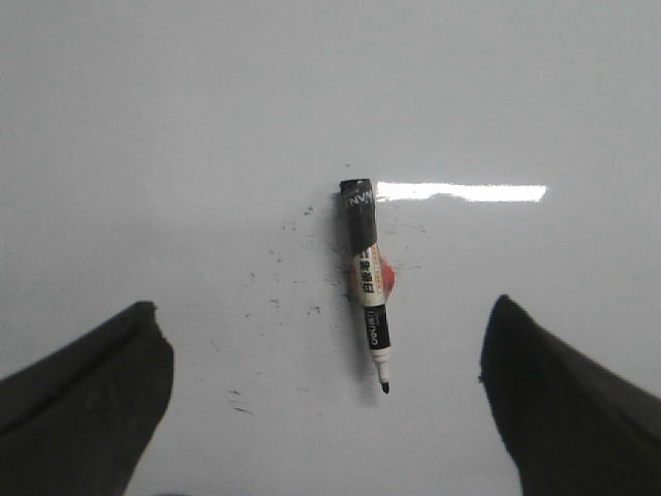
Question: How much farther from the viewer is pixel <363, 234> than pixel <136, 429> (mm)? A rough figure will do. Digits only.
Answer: 225

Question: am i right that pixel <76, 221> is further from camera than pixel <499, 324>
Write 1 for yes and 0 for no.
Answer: 1

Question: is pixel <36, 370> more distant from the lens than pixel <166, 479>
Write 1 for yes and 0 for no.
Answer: 0

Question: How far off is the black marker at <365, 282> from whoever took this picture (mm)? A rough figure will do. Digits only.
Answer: 322

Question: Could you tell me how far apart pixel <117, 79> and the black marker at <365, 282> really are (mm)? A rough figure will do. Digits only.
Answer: 216

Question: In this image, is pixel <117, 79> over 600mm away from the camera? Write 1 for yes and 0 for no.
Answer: 0

